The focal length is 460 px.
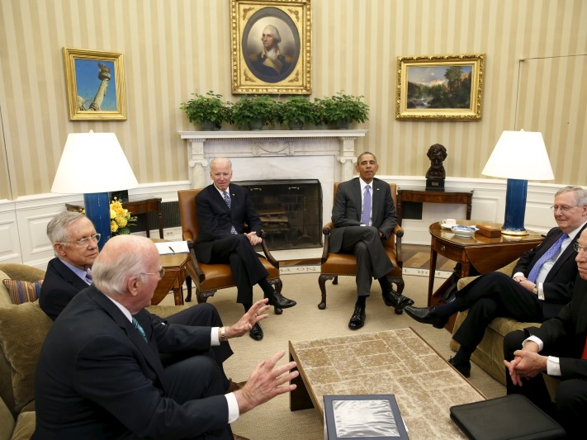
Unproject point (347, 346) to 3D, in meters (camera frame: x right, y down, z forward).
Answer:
(0.32, 0.75, 2.72)

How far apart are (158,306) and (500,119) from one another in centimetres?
530

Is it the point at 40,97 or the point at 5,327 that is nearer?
the point at 5,327

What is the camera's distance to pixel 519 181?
3.99 metres

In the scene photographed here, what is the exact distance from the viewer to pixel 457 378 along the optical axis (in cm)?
236

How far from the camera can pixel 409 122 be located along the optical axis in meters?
6.62

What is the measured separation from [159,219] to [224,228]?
6.30 feet

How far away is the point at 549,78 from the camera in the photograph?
5.96 meters

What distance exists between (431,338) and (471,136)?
12.1 feet

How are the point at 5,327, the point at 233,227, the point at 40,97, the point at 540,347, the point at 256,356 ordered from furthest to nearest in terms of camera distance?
the point at 40,97
the point at 233,227
the point at 256,356
the point at 540,347
the point at 5,327

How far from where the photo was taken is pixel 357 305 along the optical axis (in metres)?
4.09

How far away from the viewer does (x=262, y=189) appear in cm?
637

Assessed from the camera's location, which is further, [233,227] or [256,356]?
[233,227]

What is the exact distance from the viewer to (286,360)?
3.45 meters

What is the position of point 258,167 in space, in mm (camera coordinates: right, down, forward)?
(-482, -736, 6403)

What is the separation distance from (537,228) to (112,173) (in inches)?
220

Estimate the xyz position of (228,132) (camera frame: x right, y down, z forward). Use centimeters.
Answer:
(-85, -115, 604)

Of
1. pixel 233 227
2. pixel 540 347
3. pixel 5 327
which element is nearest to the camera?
pixel 5 327

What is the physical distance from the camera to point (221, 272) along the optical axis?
3.95m

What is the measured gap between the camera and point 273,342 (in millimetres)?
3744

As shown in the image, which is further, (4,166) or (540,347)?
(4,166)

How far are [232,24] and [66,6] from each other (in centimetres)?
198

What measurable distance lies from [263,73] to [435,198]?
291cm
